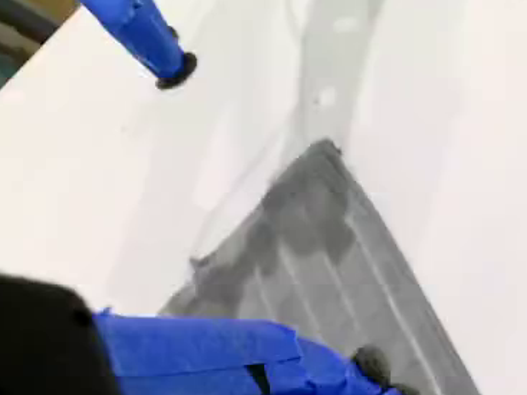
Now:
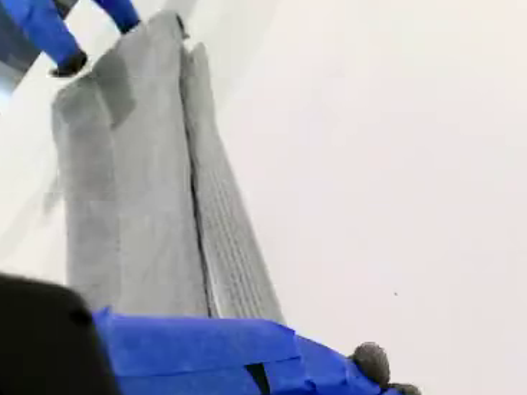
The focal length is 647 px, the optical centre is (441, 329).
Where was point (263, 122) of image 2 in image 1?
[455, 264]
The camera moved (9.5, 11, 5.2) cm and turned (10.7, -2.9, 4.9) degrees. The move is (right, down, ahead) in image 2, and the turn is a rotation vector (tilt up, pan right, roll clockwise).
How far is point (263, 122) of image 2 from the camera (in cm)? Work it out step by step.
Same point in image 1: (455, 264)
Lens distortion: small
Without the rotation = (455, 264) rotated by (-10.7, 2.9, -4.9) degrees = (487, 383)
Parallax in y = 383 - 122 = 261 px
Pixels from centre = 383 - 329 = 54 px
Depth = (focal length * move down - pixels from centre * move ahead) / parallax = (647 * 11 - 54 * 5.2) / 261 = (7117 - 280.8) / 261 = 6836.2 / 261 = 26.2 cm
